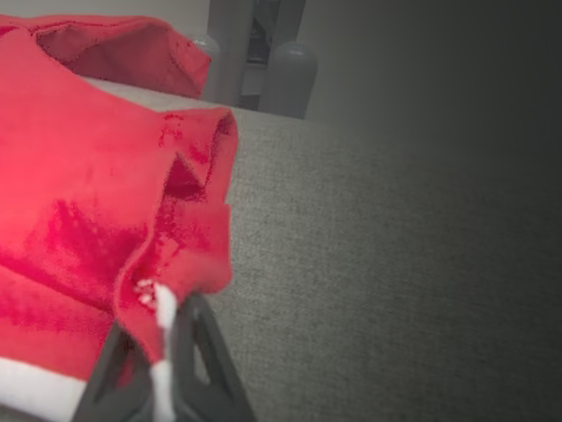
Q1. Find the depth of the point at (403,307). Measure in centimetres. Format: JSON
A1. {"value_cm": 16.7}

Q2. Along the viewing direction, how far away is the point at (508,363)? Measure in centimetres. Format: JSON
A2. {"value_cm": 16.7}

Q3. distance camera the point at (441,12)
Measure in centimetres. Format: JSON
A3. {"value_cm": 42.6}

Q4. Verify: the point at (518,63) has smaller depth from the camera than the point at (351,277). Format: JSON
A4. {"value": false}

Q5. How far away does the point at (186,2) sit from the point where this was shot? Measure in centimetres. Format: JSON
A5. {"value_cm": 42.0}

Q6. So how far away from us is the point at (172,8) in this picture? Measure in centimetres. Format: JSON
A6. {"value_cm": 42.1}

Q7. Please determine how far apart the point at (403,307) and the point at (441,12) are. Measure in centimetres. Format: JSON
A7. {"value_cm": 31.4}

